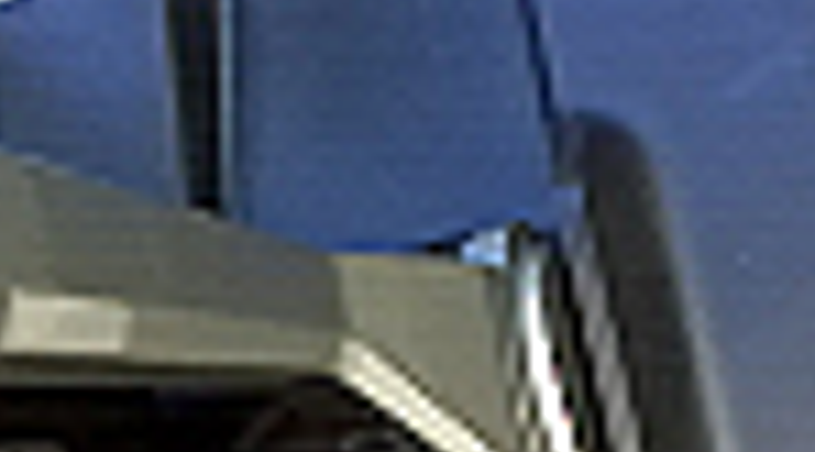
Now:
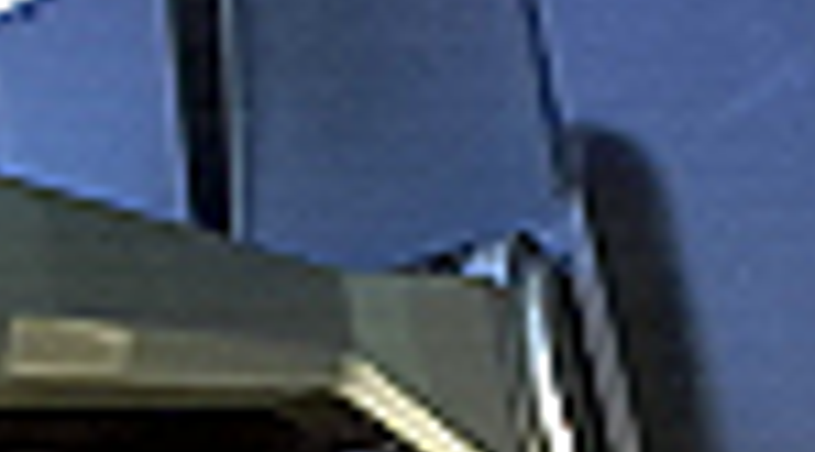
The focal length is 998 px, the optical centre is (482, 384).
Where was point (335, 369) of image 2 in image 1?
[333, 350]
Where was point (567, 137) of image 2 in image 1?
[565, 126]
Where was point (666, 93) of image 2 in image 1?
[661, 81]
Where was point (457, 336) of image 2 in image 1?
[455, 321]
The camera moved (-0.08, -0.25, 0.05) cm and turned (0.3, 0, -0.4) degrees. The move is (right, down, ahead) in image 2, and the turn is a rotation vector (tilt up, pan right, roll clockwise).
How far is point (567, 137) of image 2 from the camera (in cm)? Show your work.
Same point in image 1: (565, 126)
Lens distortion: small
Corrected for the turn = (565, 126) rotated by (-0.3, 0, 0.4) degrees = (567, 132)
Shift in y = 132 - 137 = -5 px, too small to triangulate
Depth ≈ 40.5 cm
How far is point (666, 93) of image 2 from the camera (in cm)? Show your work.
Same point in image 1: (661, 81)
Lens distortion: small
Corrected for the turn = (661, 81) rotated by (-0.3, 0, 0.4) degrees = (663, 88)
Shift in y = 88 - 93 = -5 px, too small to triangulate
Depth ≈ 39.3 cm
